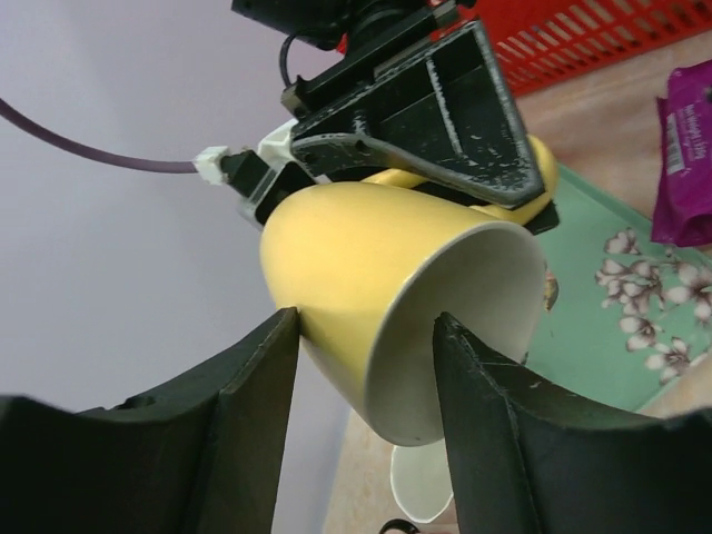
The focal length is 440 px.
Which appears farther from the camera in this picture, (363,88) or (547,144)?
(547,144)

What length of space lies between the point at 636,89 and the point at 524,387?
47.6 centimetres

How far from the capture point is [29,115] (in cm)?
52.0

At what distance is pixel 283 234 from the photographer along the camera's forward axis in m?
0.17

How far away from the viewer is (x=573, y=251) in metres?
0.43

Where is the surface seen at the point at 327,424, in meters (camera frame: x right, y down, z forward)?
(-0.054, 0.247, 0.685)

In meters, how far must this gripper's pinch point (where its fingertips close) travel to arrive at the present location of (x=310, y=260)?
0.03

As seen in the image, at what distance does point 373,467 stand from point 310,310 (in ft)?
1.73

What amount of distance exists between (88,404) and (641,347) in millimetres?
603

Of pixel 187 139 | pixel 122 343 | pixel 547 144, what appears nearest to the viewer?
pixel 547 144

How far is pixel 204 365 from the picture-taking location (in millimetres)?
96

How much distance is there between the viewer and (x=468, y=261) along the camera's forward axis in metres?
0.16

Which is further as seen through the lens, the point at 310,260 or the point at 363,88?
the point at 363,88

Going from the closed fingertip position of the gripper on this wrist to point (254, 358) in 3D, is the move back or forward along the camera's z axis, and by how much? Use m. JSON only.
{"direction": "back", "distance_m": 0.049}

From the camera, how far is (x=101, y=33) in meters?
0.56

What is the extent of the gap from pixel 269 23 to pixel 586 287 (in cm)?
35.0

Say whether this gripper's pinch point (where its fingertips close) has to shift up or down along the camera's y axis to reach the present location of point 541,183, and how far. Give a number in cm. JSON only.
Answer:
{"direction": "up", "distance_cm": 4.6}

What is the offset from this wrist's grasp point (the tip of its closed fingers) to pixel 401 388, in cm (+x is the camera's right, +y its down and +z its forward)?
(1.3, 2.3, 0.4)

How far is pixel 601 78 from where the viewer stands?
0.48 metres

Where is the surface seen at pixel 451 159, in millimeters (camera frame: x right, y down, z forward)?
(33, -41, 163)

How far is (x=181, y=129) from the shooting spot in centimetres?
60.8

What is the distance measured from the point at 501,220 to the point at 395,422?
7.3cm

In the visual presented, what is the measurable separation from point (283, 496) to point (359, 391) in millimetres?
611

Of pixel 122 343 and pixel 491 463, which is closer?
pixel 491 463

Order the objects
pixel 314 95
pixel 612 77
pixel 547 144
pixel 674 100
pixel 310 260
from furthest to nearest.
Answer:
pixel 547 144 > pixel 612 77 > pixel 674 100 > pixel 314 95 > pixel 310 260

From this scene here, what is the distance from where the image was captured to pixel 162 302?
582mm

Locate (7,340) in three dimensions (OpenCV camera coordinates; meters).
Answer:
(-0.409, 0.084, 0.495)
